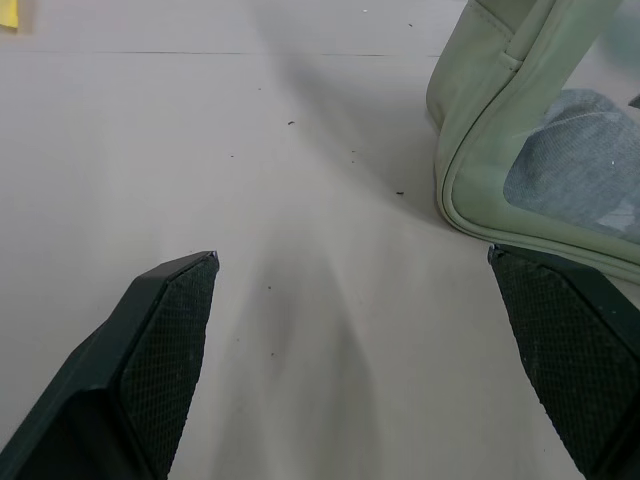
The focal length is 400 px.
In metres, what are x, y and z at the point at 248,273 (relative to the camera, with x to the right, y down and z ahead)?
(-0.028, 0.012, 0.152)

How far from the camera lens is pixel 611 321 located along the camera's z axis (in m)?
0.063

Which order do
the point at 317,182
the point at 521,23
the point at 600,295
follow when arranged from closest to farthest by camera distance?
the point at 600,295, the point at 521,23, the point at 317,182

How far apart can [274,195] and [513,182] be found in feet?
0.353

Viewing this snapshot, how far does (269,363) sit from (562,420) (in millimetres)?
85

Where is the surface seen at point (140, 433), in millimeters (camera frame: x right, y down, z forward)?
(-28, 30, 61)

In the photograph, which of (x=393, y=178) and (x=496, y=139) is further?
(x=393, y=178)

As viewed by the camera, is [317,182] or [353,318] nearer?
[353,318]

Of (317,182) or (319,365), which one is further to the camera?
(317,182)

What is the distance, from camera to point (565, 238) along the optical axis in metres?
0.183

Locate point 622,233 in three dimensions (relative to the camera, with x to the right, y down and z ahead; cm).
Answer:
(14.3, -0.4, 18.6)

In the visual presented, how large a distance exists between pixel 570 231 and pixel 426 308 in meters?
0.083

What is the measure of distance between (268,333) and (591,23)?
14.7 cm

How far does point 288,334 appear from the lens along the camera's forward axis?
139 millimetres

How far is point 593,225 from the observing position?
7.23 inches

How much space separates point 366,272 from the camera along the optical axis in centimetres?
16.7

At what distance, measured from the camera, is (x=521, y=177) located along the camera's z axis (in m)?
0.175

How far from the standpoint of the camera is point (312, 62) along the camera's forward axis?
0.860 ft

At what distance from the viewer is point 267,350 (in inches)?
5.26

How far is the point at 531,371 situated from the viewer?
0.083 meters

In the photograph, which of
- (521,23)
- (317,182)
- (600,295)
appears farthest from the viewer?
(317,182)

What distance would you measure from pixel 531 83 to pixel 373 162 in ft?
0.290

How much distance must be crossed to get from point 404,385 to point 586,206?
0.124 meters
